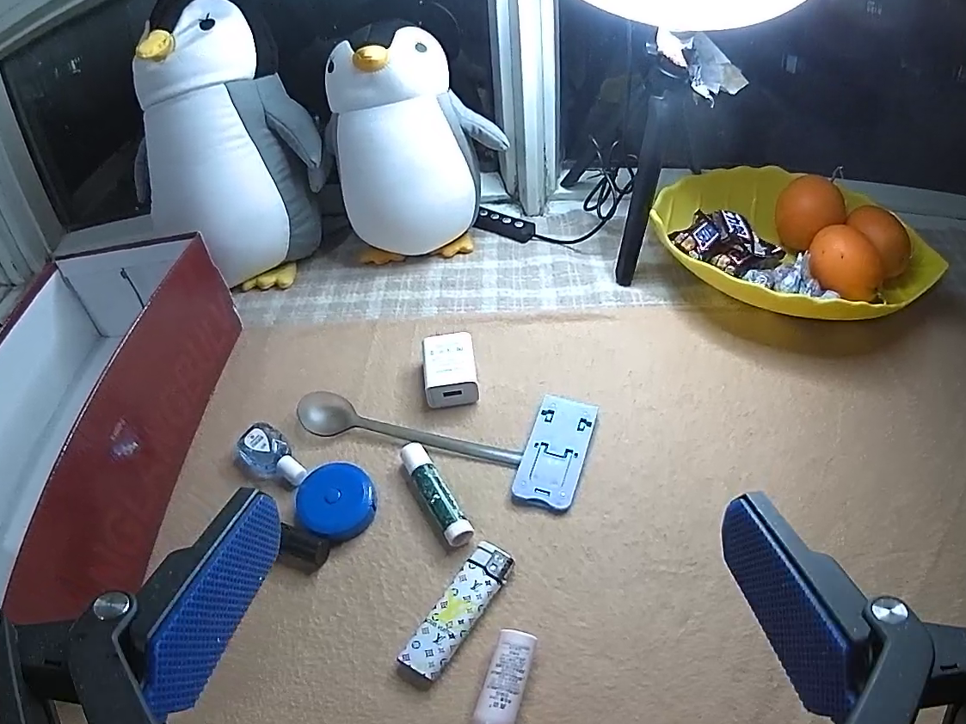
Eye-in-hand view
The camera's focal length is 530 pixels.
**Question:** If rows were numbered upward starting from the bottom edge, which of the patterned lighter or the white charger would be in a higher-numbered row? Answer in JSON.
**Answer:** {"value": "the white charger"}

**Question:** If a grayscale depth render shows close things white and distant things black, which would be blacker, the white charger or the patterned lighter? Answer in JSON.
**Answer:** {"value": "the white charger"}

